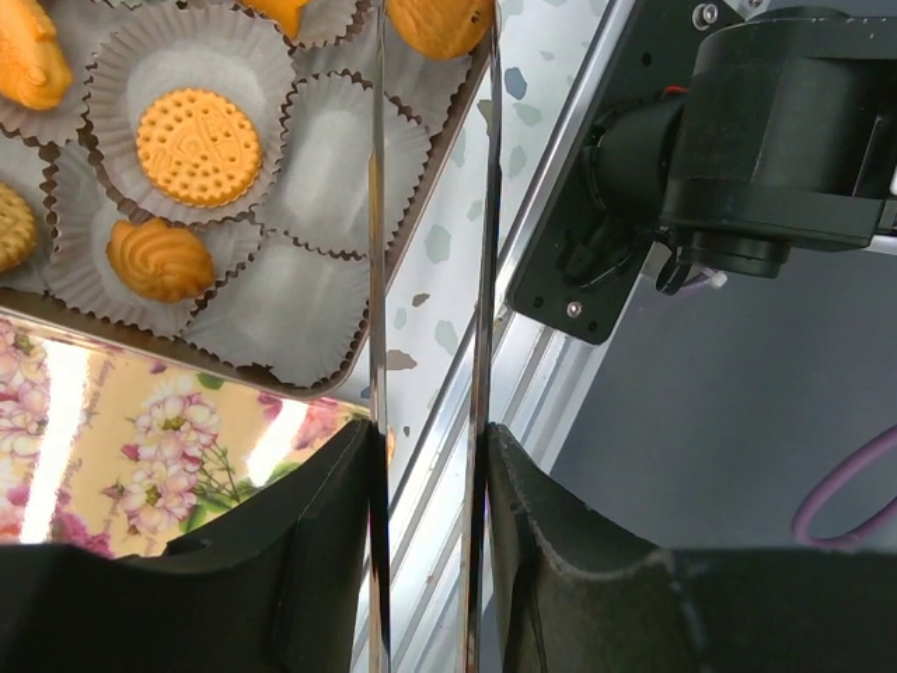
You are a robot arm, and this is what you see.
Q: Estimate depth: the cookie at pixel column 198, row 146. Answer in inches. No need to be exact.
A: 9 inches
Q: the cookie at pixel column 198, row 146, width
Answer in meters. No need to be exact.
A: 0.05 meters
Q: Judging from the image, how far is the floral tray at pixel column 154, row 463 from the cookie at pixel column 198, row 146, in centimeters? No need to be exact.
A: 15 centimeters
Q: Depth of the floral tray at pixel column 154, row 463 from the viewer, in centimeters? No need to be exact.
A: 26 centimeters
